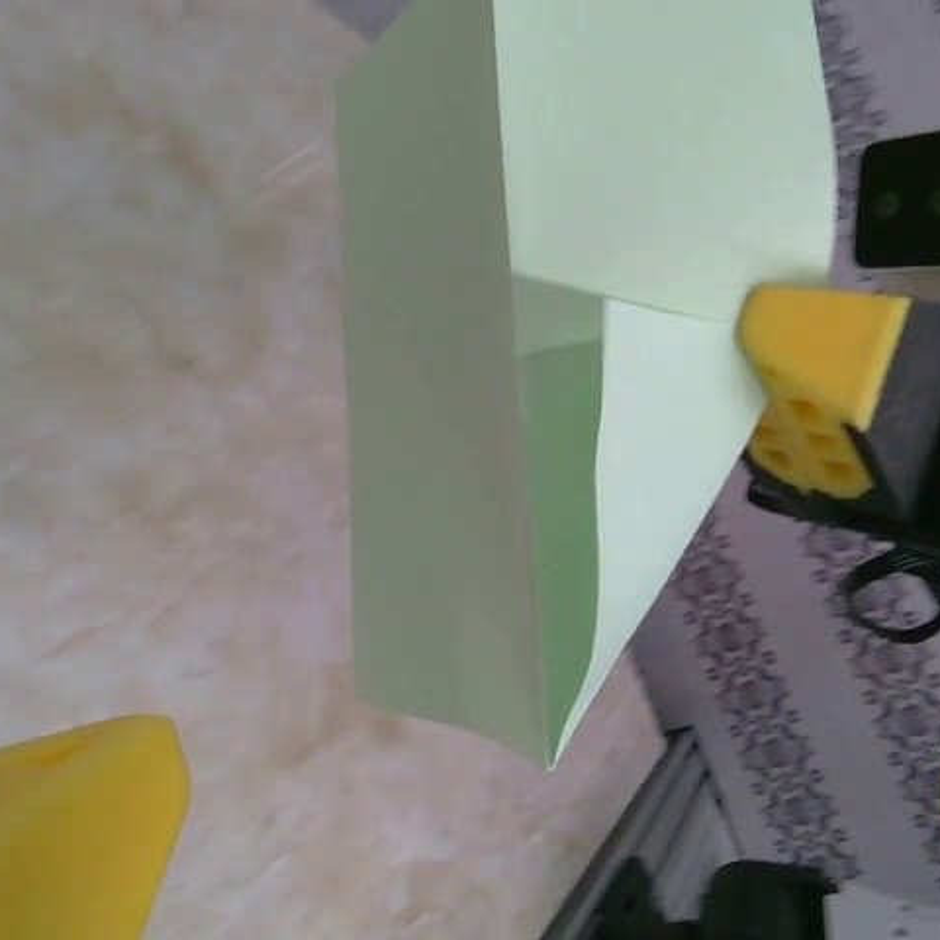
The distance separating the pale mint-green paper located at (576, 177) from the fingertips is 10.5 centimetres.
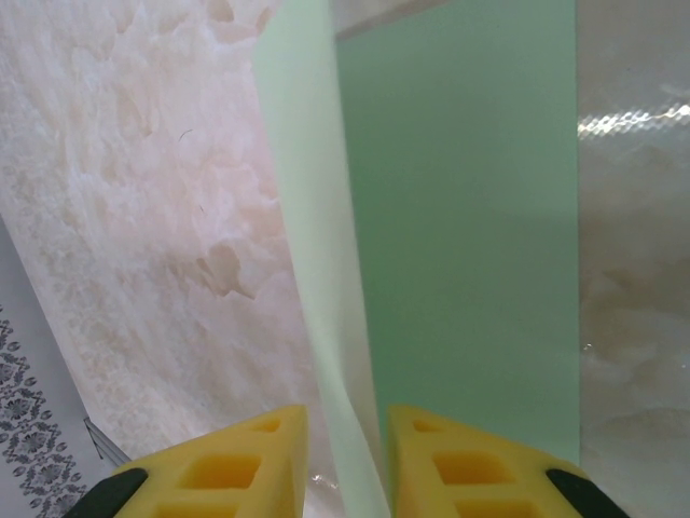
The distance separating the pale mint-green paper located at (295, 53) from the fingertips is 10.5 centimetres.
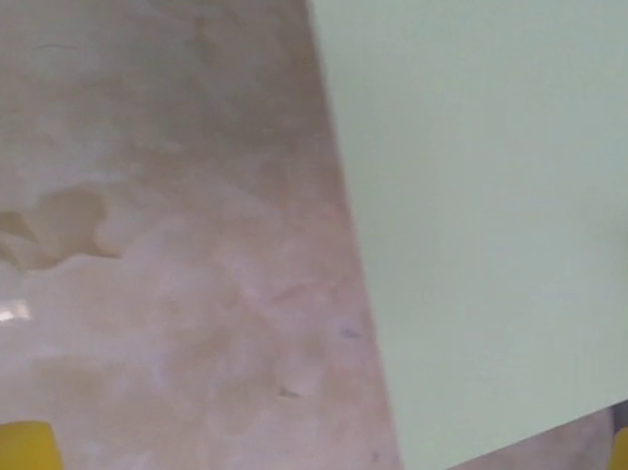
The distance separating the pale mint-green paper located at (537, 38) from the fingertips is 11.1 centimetres.
